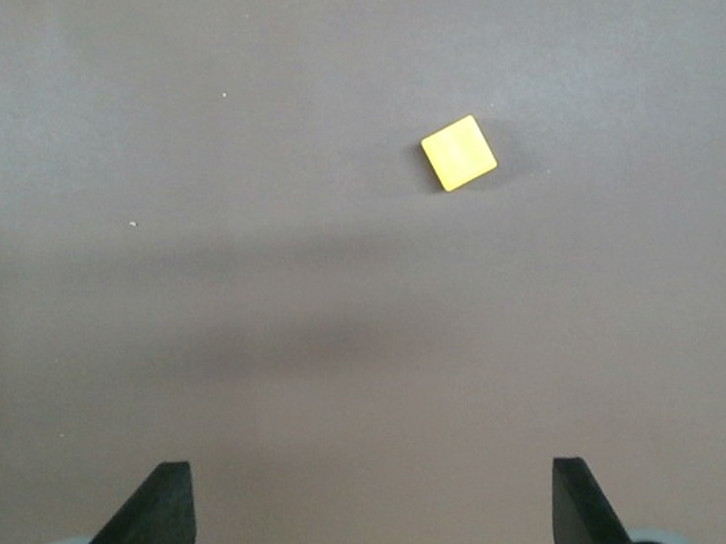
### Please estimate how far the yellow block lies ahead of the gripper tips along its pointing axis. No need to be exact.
0.39 m

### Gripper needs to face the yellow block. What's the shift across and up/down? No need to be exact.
right 0.06 m / up 0.09 m

